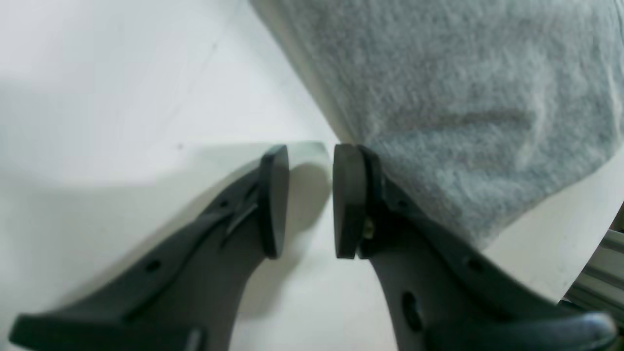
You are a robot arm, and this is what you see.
**What depth would a depth sensor at the camera report for the surface at column 268, row 96 (metres)? Number only.**
0.098

**Tell me the distance from the viewpoint to the surface at column 122, row 89. In metres, please. Number only.**
0.087

**Guess how far the surface at column 99, row 189 is from the lens. In metres, please. Number only.**
0.090

**Which is more close to camera, the surface at column 442, row 89 or the surface at column 35, row 68?**
surface at column 35, row 68

**distance from camera to the surface at column 318, row 193 (metres)? Number only.**
0.112

**What distance separates the surface at column 228, row 243 from the camera (metres)? Number only.**
0.073

